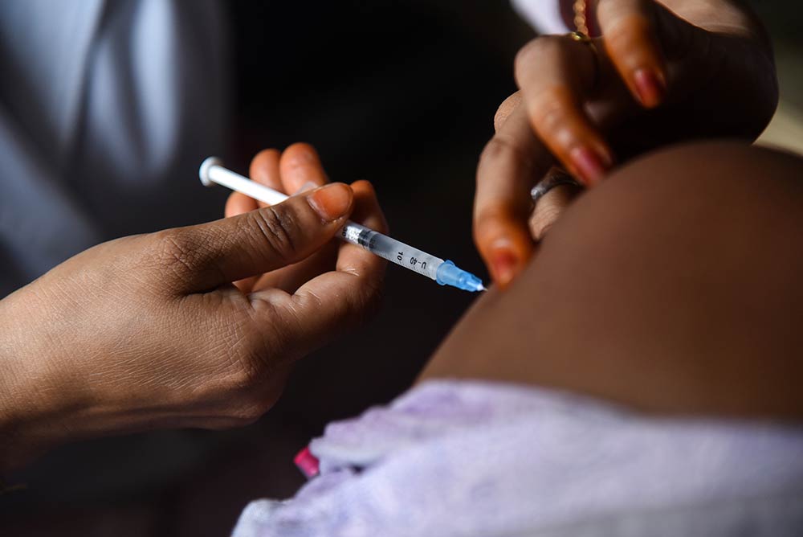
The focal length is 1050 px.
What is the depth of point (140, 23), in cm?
47.8
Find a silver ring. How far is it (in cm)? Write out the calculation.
Location: (552, 185)
Edges: (530, 193), (573, 178)
Size in the image = √((573 - 530)² + (193 - 178)²) = 46 px
Actual size ≈ 1.5 cm
Depth = focal length · actual size / size in the image = 1050 · 1.5 / 46 = 34.2 cm
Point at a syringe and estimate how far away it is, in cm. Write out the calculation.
Location: (350, 231)
Edges: (201, 166), (483, 289)
Size in the image = √((483 - 201)² + (289 - 166)²) = 308 px
Actual size ≈ 11.5 cm
Depth = focal length · actual size / size in the image = 1050 · 11.5 / 308 = 39.2 cm
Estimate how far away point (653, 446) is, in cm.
23.6
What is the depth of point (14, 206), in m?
0.443
